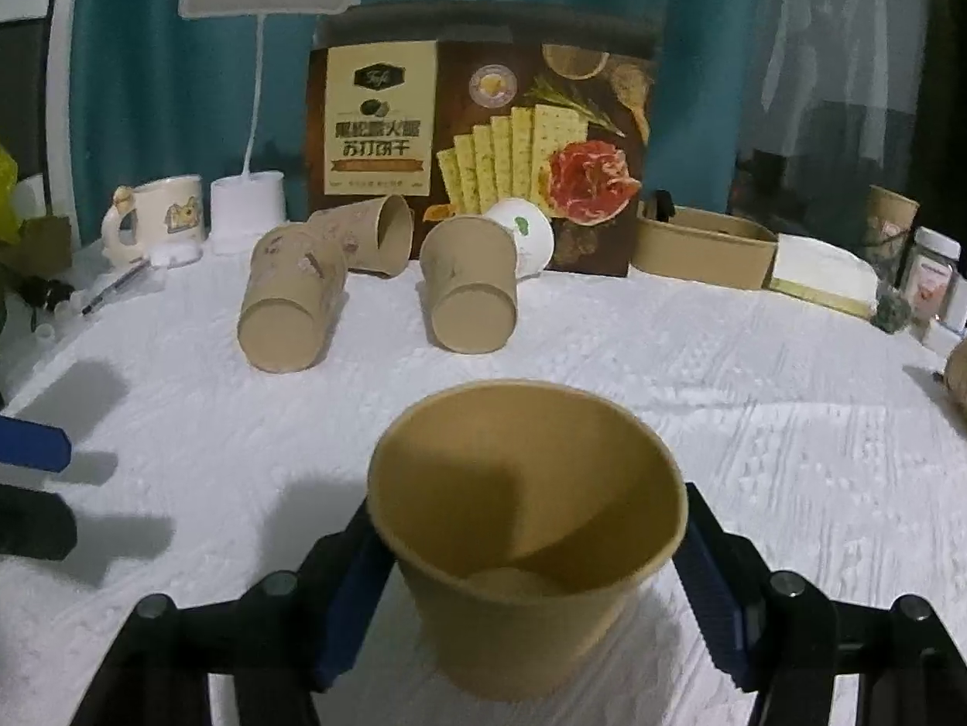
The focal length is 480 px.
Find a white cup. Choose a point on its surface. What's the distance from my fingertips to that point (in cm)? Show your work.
Where the fingertips would meet: at (536, 494), depth ~ 12.9 cm
White cup: at (526, 232), depth ~ 38.4 cm
Forward = object depth - fingertip depth = 38.4 - 12.9 = 25.5 cm
Right of the fingertips ~ -0.6 cm
Down from the fingertips ~ -14.5 cm
Total distance = sqrt(forward**2 + right**2 + down**2) = sqrt(25.5**2 + (-0.6)**2 + (-14.5)**2) = 29.3 cm
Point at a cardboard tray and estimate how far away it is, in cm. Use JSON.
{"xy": [704, 247], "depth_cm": 45.1}
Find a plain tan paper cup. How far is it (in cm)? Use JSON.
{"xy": [526, 542], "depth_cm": 14.6}
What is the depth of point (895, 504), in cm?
19.8
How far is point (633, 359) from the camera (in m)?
0.315
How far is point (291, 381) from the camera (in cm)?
25.7
